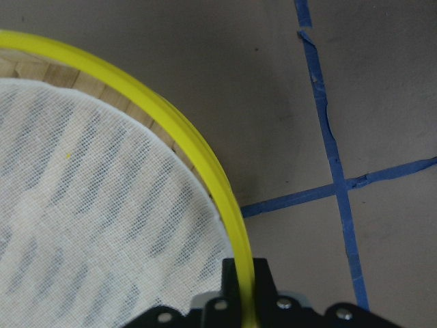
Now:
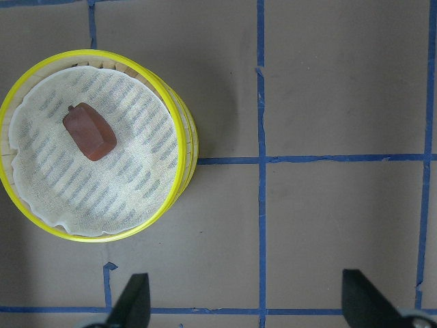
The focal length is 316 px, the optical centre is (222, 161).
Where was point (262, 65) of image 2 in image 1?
[308, 25]
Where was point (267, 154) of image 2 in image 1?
[346, 176]
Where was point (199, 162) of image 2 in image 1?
hidden
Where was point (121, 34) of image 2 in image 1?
[41, 19]
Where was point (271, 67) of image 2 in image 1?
[324, 24]
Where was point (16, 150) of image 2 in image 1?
out of view
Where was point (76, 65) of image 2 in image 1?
out of view
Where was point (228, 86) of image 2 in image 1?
[257, 73]
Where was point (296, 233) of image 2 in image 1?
[417, 291]
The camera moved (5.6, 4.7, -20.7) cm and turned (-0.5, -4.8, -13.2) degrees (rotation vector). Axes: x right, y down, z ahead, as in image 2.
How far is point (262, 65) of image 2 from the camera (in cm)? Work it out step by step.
Same point in image 1: (308, 25)
Lens distortion: small
Corrected for the turn = (308, 25) rotated by (0.5, 4.8, 13.2) degrees = (368, 45)
Disparity in x = 368 − 262 = 106 px
Pixels from centre = 368 − 222 = 146 px
Depth = (focal length × move right − pixels from centre × move ahead) ÷ disparity = (316 × 5.6 − 146 × (-20.7)) ÷ 106 = (1769.6 − (-3022.2)) ÷ 106 = 4791.8 ÷ 106 = 45.2 cm
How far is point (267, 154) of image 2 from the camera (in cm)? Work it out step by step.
Same point in image 1: (346, 176)
Lens distortion: small
Corrected for the turn = (346, 176) rotated by (0.5, 4.8, 13.2) degrees = (371, 206)
Disparity in x = 371 − 267 = 104 px
Pixels from centre = 371 − 222 = 149 px
Depth = (focal length × move right − pixels from centre × move ahead) ÷ disparity = (316 × 5.6 − 149 × (-20.7)) ÷ 104 = (1769.6 − (-3084.3)) ÷ 104 = 4853.9 ÷ 104 = 46.7 cm
